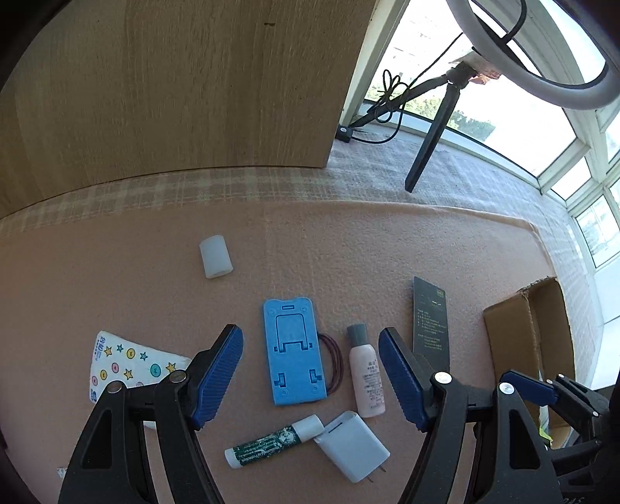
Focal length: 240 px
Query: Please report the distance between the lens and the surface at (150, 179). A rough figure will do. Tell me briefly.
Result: Measured from the camera, the surface at (150, 179) is 0.20 m away.
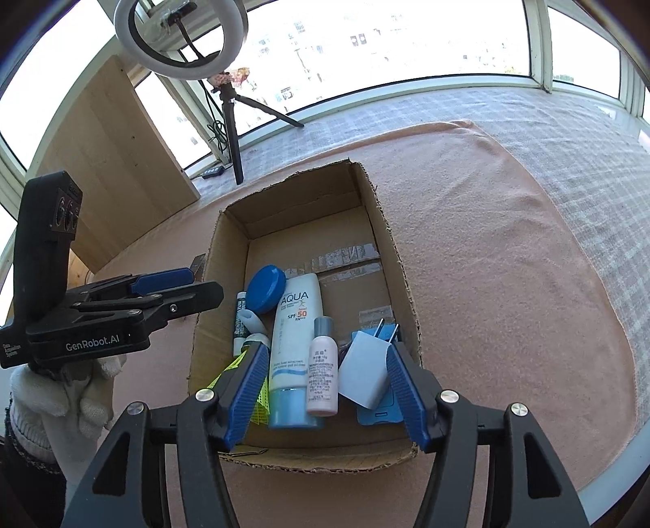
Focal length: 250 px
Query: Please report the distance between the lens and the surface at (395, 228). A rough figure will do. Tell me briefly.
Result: Measured from the camera, the surface at (395, 228) is 0.25 m away.
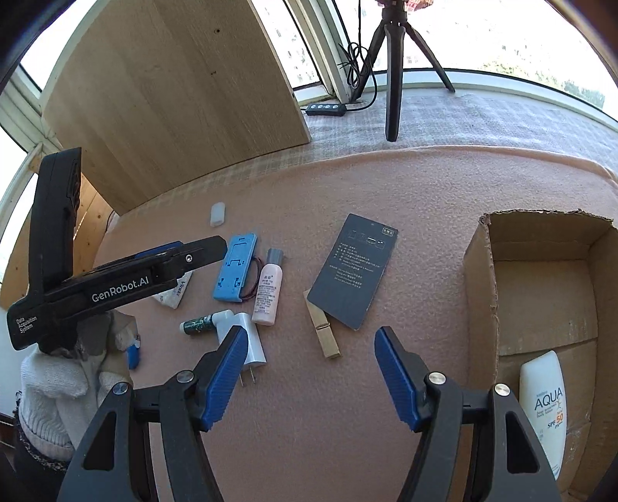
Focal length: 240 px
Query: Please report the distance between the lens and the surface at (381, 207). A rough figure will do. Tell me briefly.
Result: Measured from the camera, the surface at (381, 207) is 0.22 m away.
